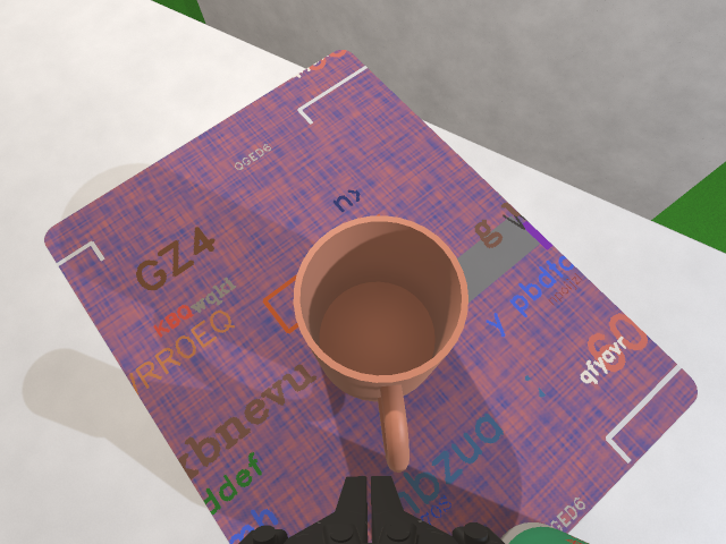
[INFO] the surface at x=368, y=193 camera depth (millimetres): 326
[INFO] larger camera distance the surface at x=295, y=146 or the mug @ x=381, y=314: surface at x=295, y=146
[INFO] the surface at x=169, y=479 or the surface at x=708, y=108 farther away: surface at x=708, y=108
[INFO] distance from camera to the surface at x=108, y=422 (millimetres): 274
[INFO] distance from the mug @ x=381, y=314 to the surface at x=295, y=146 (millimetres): 143
